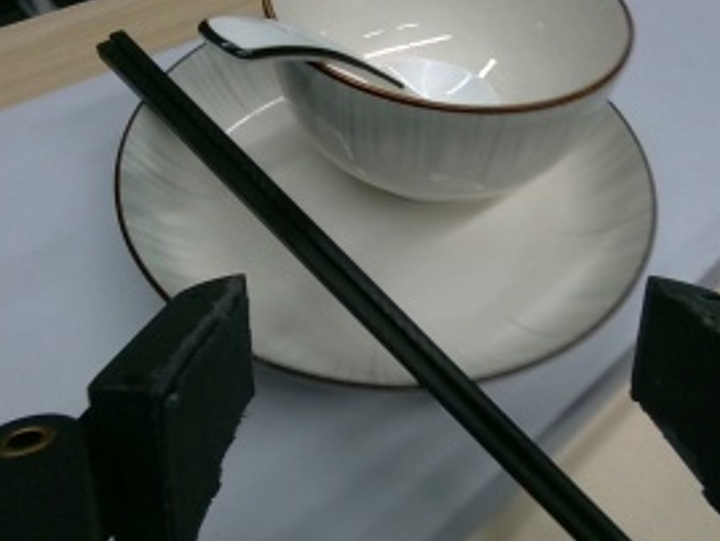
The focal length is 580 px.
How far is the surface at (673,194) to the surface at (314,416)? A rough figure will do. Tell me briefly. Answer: About 0.17 m.
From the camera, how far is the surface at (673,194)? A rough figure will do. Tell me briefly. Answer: Estimated at 0.24 m.
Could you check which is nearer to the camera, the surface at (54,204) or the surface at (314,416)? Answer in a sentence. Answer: Pretty sure it's the surface at (314,416).
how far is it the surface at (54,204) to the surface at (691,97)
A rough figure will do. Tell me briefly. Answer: Just about 0.29 m.
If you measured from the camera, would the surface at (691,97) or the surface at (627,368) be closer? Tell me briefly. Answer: Should be the surface at (627,368).
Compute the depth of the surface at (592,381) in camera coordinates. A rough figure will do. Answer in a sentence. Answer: It's roughly 0.18 m from the lens.
